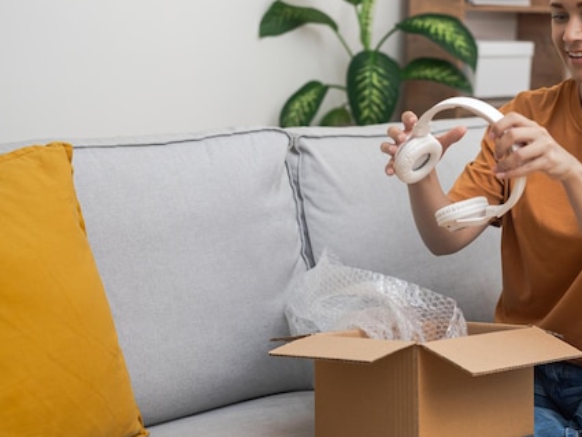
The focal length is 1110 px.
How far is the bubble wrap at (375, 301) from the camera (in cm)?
169.9
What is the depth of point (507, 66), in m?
4.223
